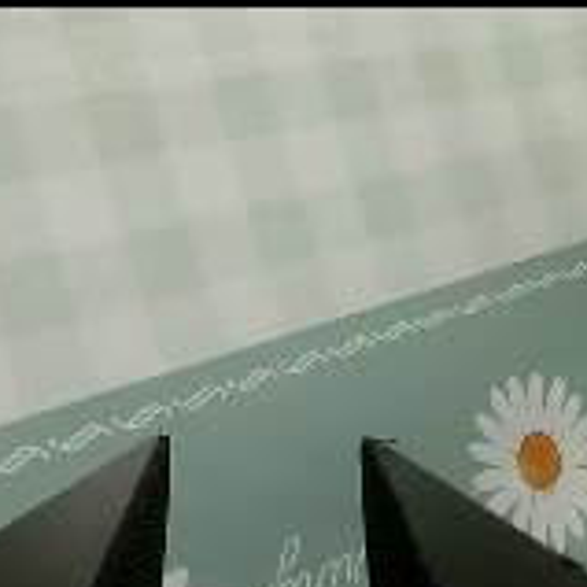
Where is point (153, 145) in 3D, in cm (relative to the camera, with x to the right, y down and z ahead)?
(-7.8, -8.2, 49.4)

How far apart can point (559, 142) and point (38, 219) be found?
1.273 feet

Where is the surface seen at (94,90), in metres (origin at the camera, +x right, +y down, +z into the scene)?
(-0.108, -0.110, 0.482)

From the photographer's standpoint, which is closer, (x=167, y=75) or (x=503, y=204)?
(x=167, y=75)

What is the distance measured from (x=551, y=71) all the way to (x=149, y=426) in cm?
40.5

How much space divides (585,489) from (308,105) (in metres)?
0.321

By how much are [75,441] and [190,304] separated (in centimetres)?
9.7

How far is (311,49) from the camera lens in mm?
558

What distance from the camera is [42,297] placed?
1.472 ft

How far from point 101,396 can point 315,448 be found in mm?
131

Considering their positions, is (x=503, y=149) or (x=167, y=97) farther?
(x=503, y=149)

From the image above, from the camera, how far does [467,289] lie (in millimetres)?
589

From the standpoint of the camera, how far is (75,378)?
45.0cm

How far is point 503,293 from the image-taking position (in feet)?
1.982

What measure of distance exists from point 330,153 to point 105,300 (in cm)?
17.5

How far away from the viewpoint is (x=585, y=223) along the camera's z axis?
65.5 cm

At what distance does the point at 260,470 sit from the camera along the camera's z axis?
1.614 ft

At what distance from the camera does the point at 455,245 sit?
0.590m

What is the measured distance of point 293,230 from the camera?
52.9 centimetres

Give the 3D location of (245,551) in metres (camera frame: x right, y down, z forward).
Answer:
(-0.026, 0.142, 0.480)

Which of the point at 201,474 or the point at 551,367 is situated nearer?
the point at 201,474
